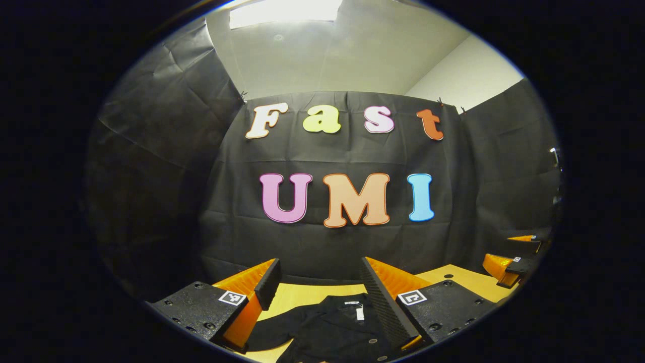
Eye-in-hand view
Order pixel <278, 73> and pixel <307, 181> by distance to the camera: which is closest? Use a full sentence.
Out of pixel <278, 73> and pixel <307, 181>, closest to the camera is pixel <307, 181>.
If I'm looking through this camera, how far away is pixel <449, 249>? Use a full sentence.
Pixel <449, 249> lies at roughly 21.4 inches from the camera.
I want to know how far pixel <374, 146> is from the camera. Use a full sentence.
The camera sees pixel <374, 146> at a depth of 31.6 inches.
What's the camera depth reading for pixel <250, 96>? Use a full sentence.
Seen from the camera, pixel <250, 96> lies at a depth of 80.0 inches.
